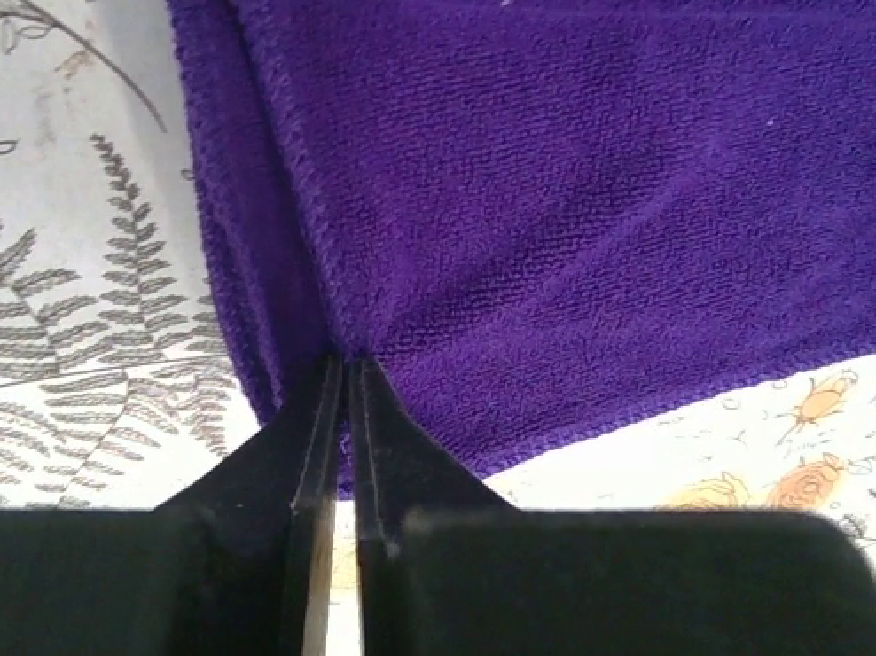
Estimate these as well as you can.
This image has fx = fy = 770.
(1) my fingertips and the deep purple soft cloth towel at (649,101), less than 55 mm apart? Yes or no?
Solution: no
